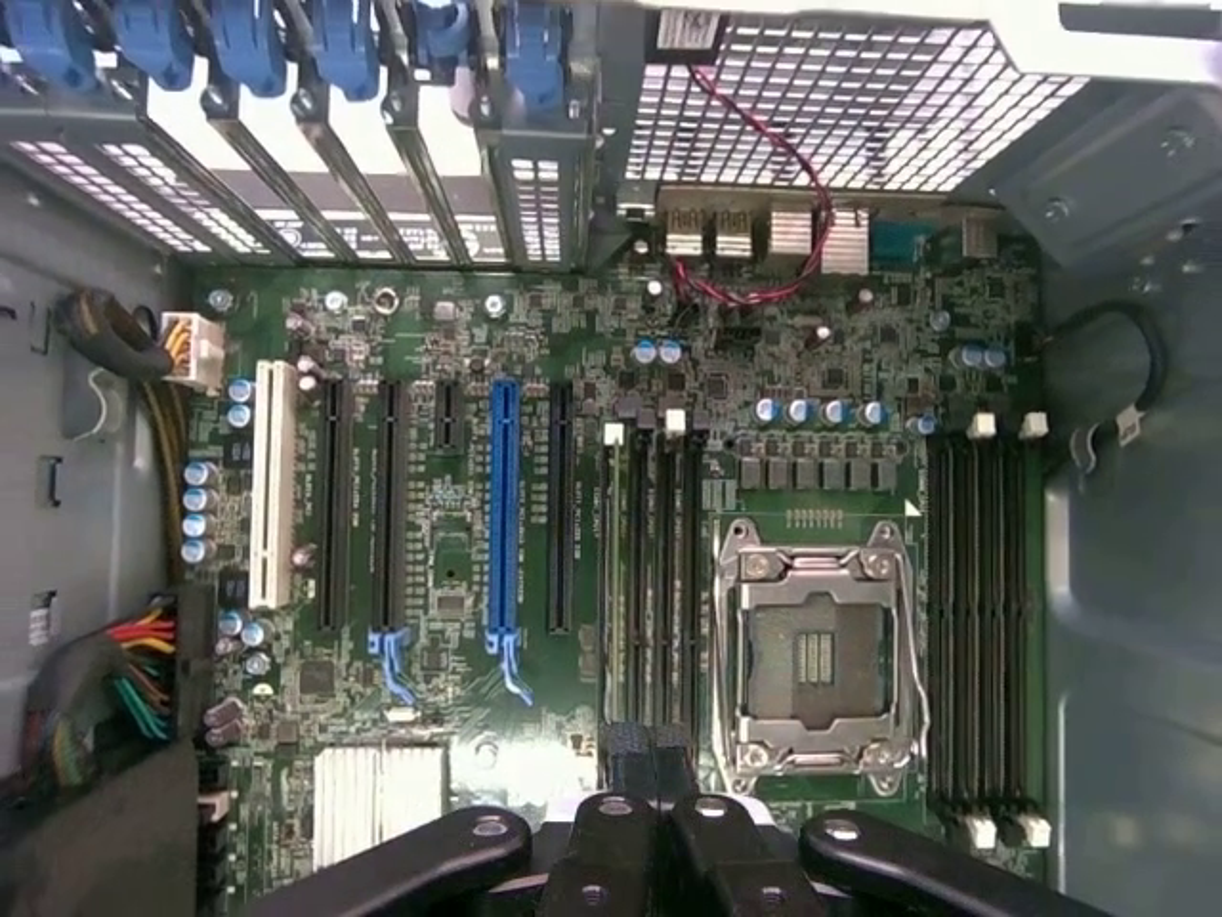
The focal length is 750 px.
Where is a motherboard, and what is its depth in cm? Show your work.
Position in the image: (516, 514)
Endpoints: (216, 588), (1040, 553)
Size in pixels = √((1040 - 216)² + (588 - 553)²) = 825 px
Real size ≈ 31.0 cm
Depth = focal length · real size / size in pixels = 750 · 31.0 / 825 = 28.2 cm
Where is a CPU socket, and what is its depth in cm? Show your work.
Position in the image: (816, 686)
Endpoints: (821, 547), (821, 772)
Size in pixels = 772 - 547 = 225 px
Real size ≈ 8.4 cm
Depth = focal length · real size / size in pixels = 750 · 8.4 / 225 = 28.0 cm
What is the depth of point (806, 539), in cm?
28.6
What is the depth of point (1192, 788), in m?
0.22
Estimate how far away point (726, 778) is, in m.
0.28
